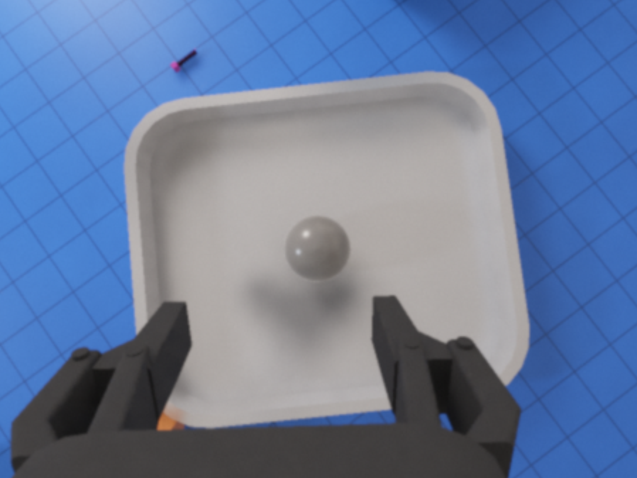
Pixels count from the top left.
**Give me the range from the camera to the bolt seen at [183, 61].**
10 in.

**Which one is less deep in the scene, the tray seen at [351, 169] or the ball seen at [317, 248]?**
The ball.

**Could you work out the distance between the ball seen at [317, 248] and point [593, 299]?**
7 in.

**How far from the camera would you say point [376, 291] is?**
10 in.

